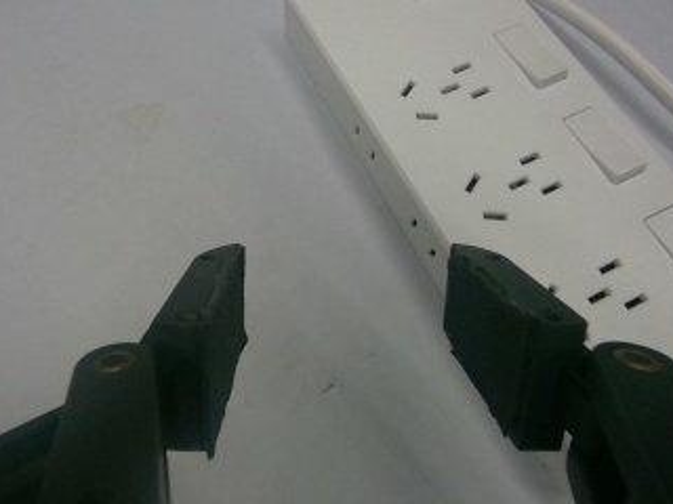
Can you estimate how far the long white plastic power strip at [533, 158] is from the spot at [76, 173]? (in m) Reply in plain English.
The spot at [76, 173] and the long white plastic power strip at [533, 158] sit about 0.178 m from each other.
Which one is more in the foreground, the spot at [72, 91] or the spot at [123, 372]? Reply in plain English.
When the spot at [72, 91] and the spot at [123, 372] are compared by distance to the camera, the closer is the spot at [123, 372].
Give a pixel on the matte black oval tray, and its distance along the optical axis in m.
I'd need a view that shows the matte black oval tray, and this one doesn't.
